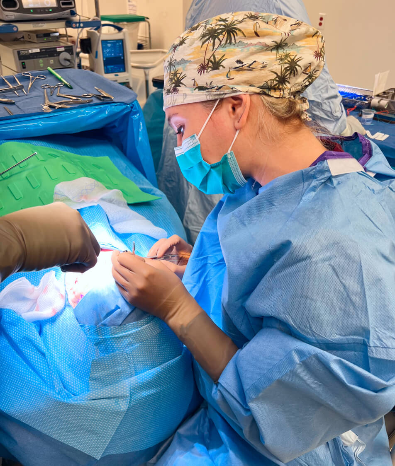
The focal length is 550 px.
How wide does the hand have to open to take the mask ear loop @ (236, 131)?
0.4 cm
